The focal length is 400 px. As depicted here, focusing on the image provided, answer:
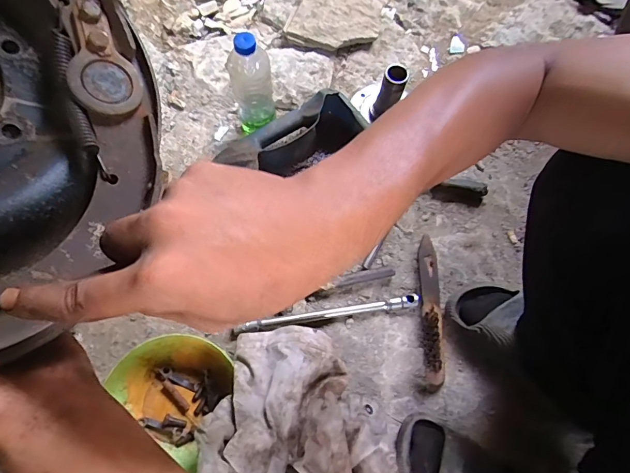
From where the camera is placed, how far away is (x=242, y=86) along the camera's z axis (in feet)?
2.052

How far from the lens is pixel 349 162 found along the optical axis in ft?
0.737

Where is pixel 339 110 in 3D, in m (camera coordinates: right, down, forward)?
(0.043, -0.223, 0.700)

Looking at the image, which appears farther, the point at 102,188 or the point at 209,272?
the point at 102,188

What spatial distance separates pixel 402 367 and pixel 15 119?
578 mm

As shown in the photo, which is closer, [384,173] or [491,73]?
[384,173]

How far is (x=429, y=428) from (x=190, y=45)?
84.4cm

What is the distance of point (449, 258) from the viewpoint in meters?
0.670

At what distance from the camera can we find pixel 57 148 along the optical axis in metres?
0.251

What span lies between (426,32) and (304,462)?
83.0cm

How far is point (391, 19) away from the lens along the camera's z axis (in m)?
0.858

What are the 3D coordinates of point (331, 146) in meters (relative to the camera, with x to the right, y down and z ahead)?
(0.031, -0.171, 0.749)

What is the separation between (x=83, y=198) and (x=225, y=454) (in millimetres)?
350

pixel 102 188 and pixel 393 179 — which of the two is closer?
pixel 393 179

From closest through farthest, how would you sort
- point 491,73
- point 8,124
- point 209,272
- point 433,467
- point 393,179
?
point 209,272 < point 393,179 < point 8,124 < point 491,73 < point 433,467

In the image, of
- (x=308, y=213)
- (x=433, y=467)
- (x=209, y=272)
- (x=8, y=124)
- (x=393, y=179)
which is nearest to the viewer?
(x=209, y=272)

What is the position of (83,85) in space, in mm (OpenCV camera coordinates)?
(-145, -94, 247)

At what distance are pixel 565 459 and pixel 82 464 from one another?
0.637m

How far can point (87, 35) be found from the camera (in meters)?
0.253

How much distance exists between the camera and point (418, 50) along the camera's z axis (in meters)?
0.828

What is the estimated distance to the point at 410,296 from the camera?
65.0 cm

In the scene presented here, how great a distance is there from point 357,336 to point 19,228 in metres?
0.508

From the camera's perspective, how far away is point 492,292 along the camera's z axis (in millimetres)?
622
